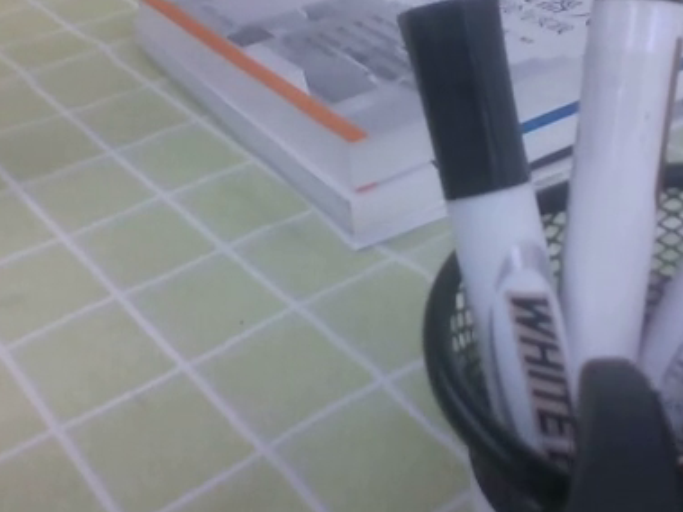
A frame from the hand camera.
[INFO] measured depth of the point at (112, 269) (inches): 14.8
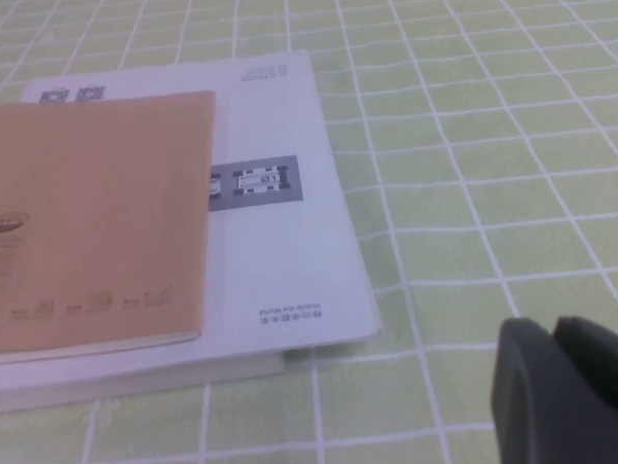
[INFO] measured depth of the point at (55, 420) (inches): 10.5
